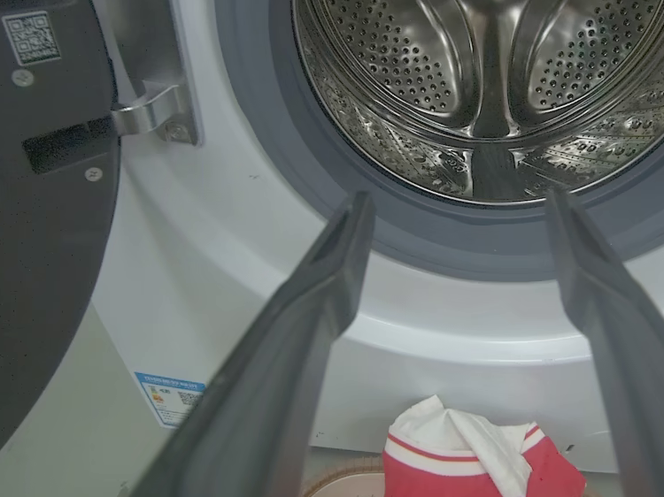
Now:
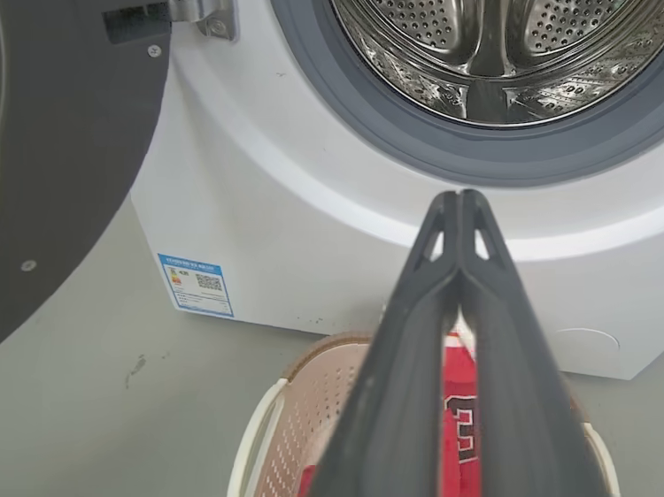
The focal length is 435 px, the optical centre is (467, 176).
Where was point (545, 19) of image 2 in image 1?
[549, 75]
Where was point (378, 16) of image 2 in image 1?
[373, 84]
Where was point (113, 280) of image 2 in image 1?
[96, 392]
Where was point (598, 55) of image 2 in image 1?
[608, 108]
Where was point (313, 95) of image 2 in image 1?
[293, 196]
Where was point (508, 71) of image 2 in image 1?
[513, 130]
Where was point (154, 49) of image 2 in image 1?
[93, 173]
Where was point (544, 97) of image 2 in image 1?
[554, 157]
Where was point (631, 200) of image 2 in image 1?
out of view
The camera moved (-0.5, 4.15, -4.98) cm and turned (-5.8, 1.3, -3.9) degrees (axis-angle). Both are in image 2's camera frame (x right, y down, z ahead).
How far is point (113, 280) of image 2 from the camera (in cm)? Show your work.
In image 1: (96, 392)
Lens distortion: too large to triangulate
Estimated depth ≈ 58.4 cm
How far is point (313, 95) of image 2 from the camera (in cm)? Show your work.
In image 1: (293, 196)
Lens distortion: small
Without the rotation = (293, 196) rotated by (5.8, -1.3, 3.9) degrees = (282, 140)
Disparity in y = 140 - 95 = 45 px
Pixels from centre = 140 - 176 = -36 px
Depth = (focal length × move down - pixels from centre × move ahead) / disparity = (435 × 4.15 - (-36) × (-4.98)) / 45 = (1805.25 - 179.28) / 45 = 1625.97 / 45 = 36.1 cm
